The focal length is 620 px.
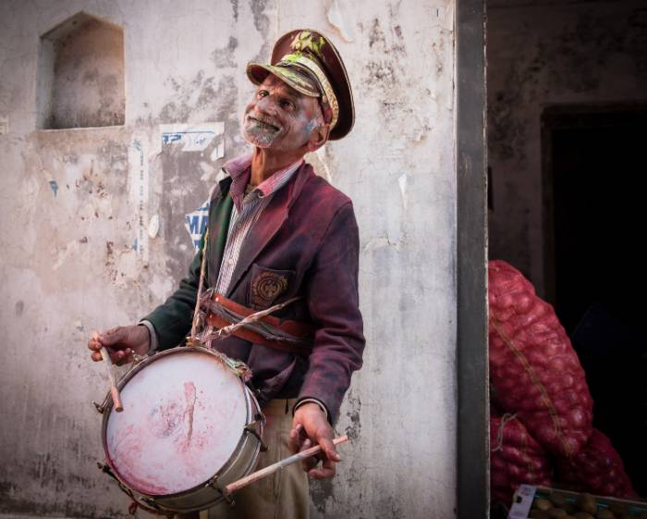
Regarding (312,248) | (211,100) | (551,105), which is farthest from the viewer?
(551,105)

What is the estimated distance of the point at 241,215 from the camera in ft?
7.22

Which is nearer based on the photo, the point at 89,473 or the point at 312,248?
the point at 312,248

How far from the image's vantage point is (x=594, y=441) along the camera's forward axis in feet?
11.5

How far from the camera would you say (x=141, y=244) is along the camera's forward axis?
3.34 metres

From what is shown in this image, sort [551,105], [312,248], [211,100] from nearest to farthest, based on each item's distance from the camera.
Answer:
[312,248] → [211,100] → [551,105]

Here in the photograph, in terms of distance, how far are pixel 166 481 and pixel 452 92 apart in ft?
7.06

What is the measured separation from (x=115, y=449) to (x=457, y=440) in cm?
167

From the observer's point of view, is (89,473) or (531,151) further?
(531,151)

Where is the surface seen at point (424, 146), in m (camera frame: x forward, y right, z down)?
(3.00, 0.49, -0.55)

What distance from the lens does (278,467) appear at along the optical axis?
166cm

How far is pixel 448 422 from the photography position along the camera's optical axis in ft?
9.74

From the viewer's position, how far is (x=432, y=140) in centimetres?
299

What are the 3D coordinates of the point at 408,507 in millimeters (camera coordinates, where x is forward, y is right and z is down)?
(3006, 413, 1209)

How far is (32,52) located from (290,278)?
2427 mm

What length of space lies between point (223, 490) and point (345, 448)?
1.38 m

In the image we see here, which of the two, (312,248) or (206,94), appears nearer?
(312,248)

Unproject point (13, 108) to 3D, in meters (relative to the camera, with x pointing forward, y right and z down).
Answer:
(3.53, -1.77, -0.86)

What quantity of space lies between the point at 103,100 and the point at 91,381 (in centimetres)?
161

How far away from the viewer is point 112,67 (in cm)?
358

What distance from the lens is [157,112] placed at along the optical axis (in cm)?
330

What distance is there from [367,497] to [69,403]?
5.58ft

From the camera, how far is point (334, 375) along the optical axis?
1916 mm
